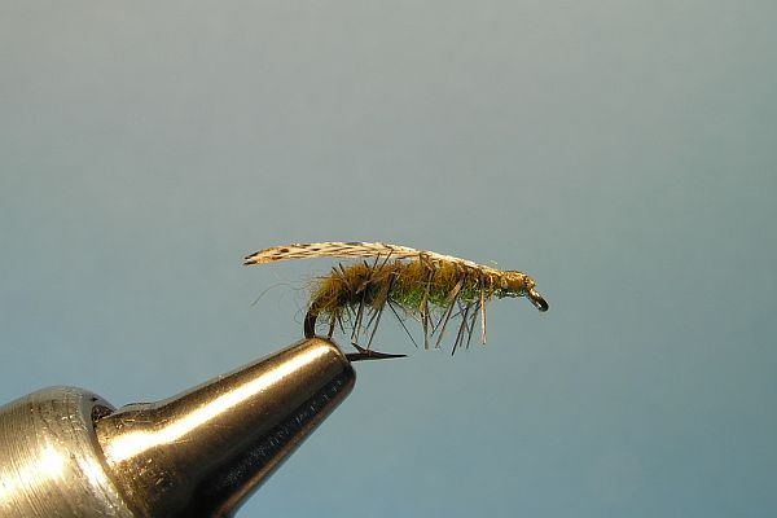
object width the caddis dry fly at <400, 292>: 0.6 centimetres.
the caddis dry fly at <400, 292> actual length: 1.6 centimetres.
physical length of the mottled tan wing at <352, 253>: 1.3 centimetres.
lens-to-mottled tan wing at <352, 253> distance: 5.0 centimetres.
the caddis dry fly at <400, 292> depth: 5.1 centimetres.
3D distance between the caddis dry fly at <400, 292> and the mottled tan wing at <352, 253>: 0.3 centimetres.
